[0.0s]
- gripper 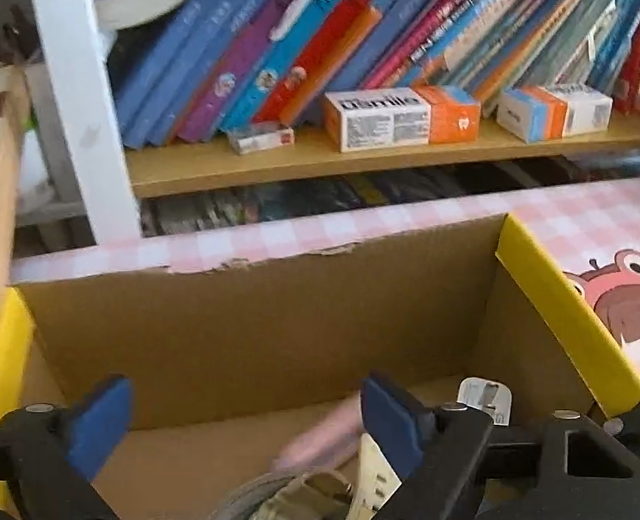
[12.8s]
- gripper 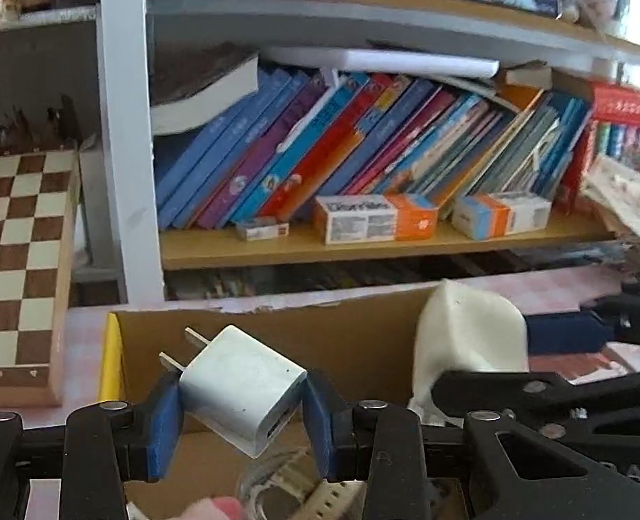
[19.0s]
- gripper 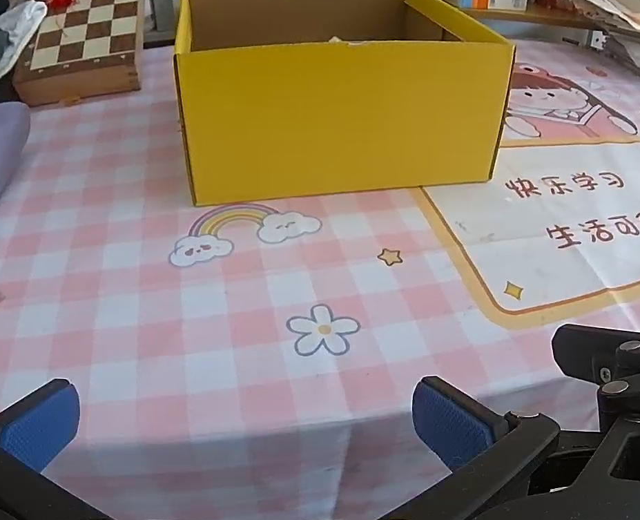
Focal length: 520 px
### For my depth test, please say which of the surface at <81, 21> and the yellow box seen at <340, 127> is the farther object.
The surface at <81, 21>

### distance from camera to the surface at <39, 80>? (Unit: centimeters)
~48.3 centimeters

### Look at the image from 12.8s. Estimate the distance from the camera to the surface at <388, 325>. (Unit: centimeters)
~36.9 centimeters

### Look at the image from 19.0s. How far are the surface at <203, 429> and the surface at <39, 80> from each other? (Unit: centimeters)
~45.2 centimeters

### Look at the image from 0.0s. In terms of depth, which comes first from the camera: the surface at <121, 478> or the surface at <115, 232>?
The surface at <121, 478>

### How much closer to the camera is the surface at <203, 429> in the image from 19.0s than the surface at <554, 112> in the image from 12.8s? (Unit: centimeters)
44.6 centimeters

